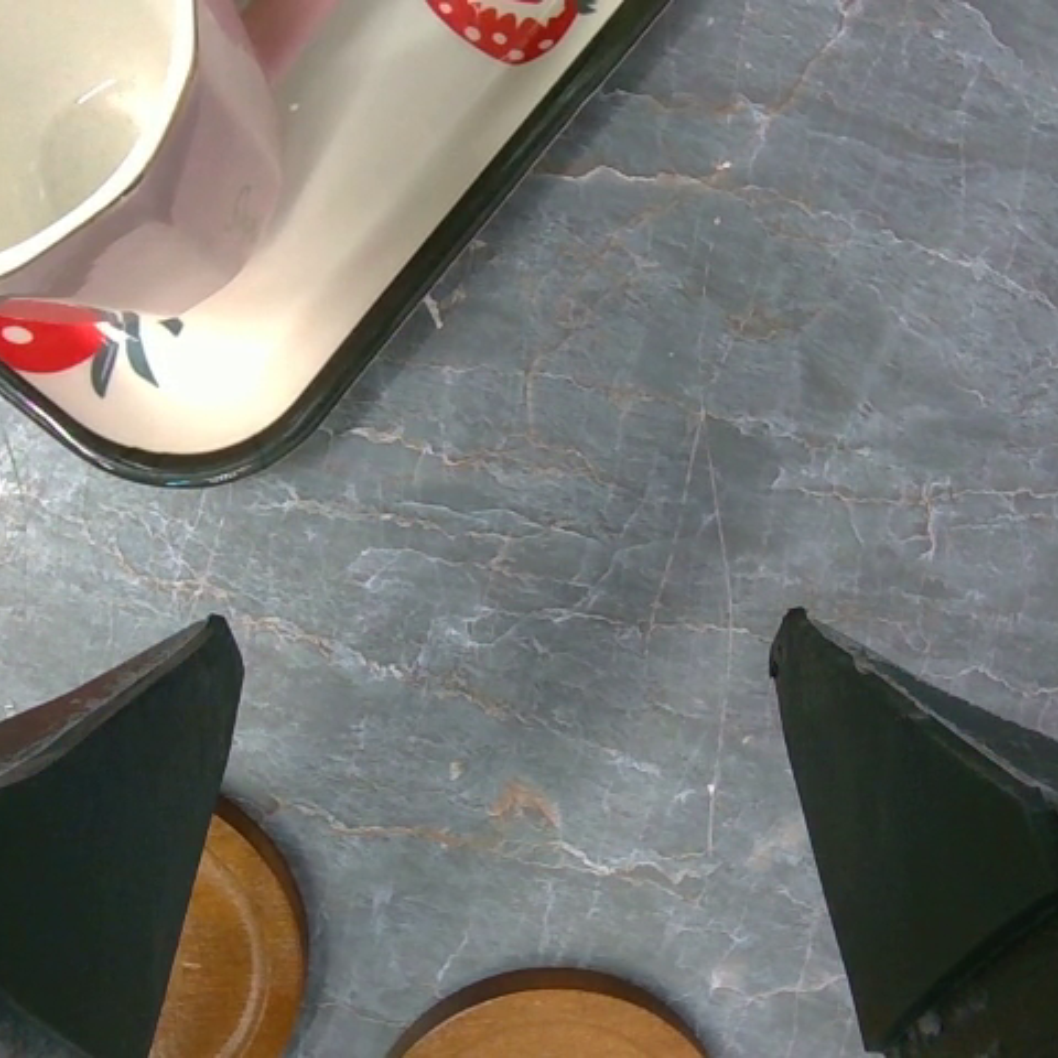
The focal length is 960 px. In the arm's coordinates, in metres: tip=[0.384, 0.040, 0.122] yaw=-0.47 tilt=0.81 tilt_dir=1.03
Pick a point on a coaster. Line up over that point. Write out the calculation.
Coaster: pixel (536, 1012)
Where the gripper would land: (481, 560)
Error right in the picture ≈ 0.016 m
Error up in the picture ≈ -0.128 m
Picture right, in the arm's axes = (cos(yaw), sin(yaw)) = (cos(-0.47), sin(-0.47)) = (0.892, -0.453)
Picture up, in the arm's axes = (-sin(yaw), cos(yaw)) = (0.453, 0.892)
Move = error right × picture right + error up × picture up = 0.016 × (0.892, -0.453) + (-0.128) × (0.453, 0.892) = (-0.044, -0.121) m
Goal = tip + move = (0.384, 0.040) + (-0.044, -0.121) = (0.340, -0.081) m
Distance to move = √((-0.044)² + (-0.121)²) = 0.129 m
Lined up already (within 0.02 m)? 0.129 ≥ 0.02, so no
